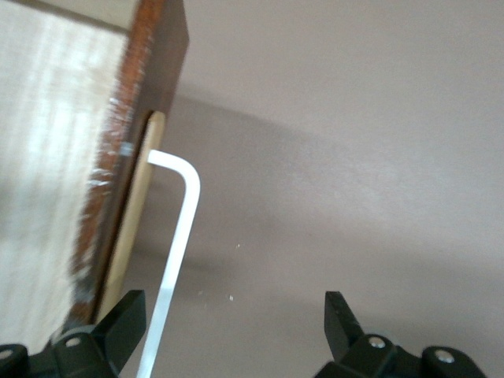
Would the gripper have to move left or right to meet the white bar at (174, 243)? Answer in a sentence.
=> It's left for the white bar at (174, 243).
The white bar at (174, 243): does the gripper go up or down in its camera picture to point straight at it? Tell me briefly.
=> Up, in the image.
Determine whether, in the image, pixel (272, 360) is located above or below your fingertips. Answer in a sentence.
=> Pixel (272, 360) appears below the fingertips in the image.
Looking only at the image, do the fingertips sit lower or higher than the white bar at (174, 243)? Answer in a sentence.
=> The fingertips are lower in the image.
